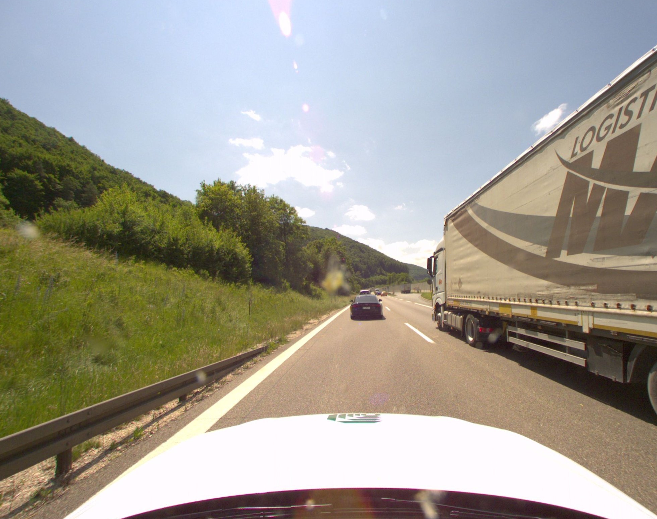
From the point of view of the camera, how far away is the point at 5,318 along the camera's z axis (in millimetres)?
6856

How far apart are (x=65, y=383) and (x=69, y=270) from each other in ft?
25.2

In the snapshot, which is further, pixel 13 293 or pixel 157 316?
pixel 157 316

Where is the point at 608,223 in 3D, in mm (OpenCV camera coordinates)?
(3447, -442, 3843)

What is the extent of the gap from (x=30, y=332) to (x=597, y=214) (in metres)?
10.1

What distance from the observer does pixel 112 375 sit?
582cm

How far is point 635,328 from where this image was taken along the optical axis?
3.41 metres

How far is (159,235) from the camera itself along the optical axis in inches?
1034

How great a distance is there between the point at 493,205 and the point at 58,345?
384 inches

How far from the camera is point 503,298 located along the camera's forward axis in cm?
662

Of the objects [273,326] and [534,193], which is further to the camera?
[273,326]

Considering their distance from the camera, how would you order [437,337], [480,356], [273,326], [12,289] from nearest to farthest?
[480,356] → [12,289] → [437,337] → [273,326]

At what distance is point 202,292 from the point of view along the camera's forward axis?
15200 mm

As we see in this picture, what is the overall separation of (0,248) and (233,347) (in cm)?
865

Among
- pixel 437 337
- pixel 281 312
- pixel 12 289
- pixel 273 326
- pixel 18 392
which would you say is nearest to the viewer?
pixel 18 392

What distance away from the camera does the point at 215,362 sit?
5999 mm

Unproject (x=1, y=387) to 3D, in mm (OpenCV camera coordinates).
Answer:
(-4898, 1926, 5089)

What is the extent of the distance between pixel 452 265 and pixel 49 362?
32.9 feet

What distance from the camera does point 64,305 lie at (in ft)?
28.5

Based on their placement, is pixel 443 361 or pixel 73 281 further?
pixel 73 281

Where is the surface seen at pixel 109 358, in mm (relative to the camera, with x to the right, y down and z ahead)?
(-4760, 2169, 7293)

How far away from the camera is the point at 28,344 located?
6713 millimetres

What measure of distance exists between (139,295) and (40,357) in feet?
19.6
